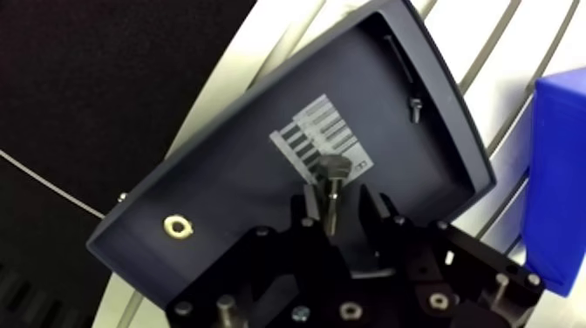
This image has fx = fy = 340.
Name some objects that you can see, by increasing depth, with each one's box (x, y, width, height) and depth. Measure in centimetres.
dark gray plastic tray: [88, 1, 406, 305]; 16.4 cm
yellow ring: [163, 215, 31, 25]; 19.1 cm

